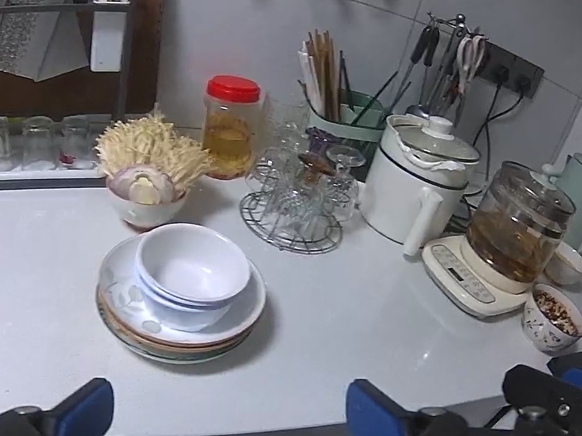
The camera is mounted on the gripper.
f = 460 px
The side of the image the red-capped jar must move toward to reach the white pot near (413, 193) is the right.
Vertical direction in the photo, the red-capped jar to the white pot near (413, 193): down.
